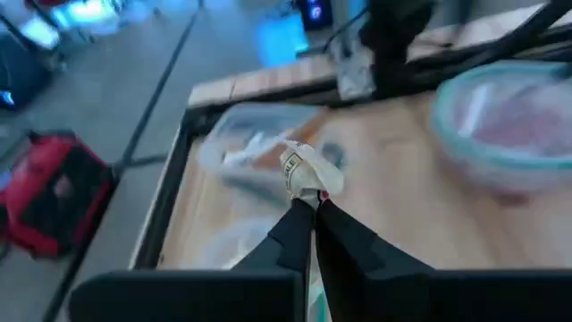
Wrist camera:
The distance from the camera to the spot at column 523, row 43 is 0.393 m.
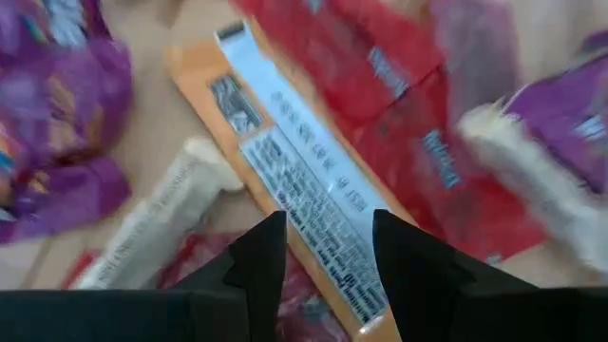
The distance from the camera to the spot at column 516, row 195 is 0.126 m.
